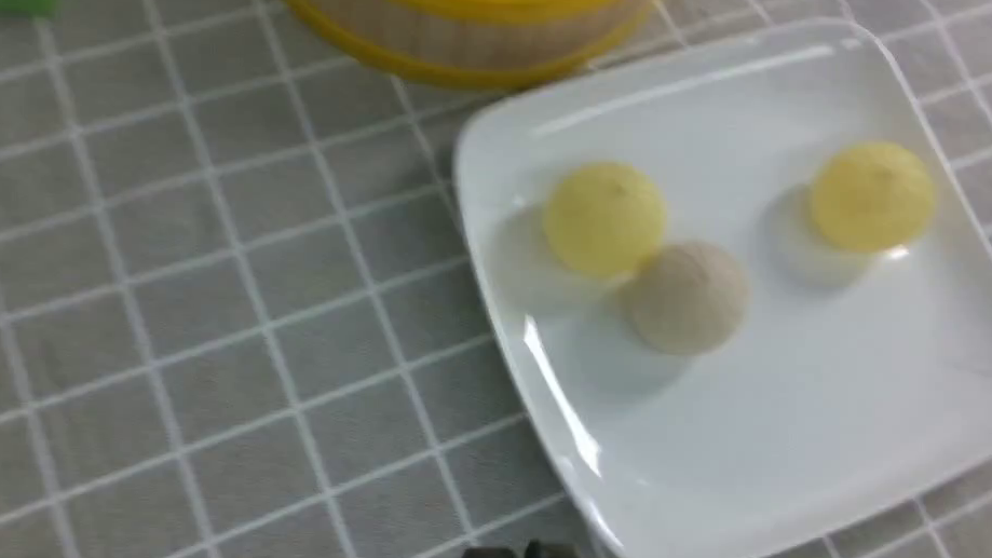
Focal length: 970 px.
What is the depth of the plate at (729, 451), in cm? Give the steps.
True size ~ 24.1 cm
Edges: (644, 61), (849, 524)
Size in the image = sqrt((849 - 644)**2 + (524 - 61)**2) = 506 px
Depth = focal length * true size / size in the image = 970 * 24.1 / 506 = 46.2 cm
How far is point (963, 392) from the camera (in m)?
0.468
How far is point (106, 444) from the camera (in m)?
0.396
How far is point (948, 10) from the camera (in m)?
0.554
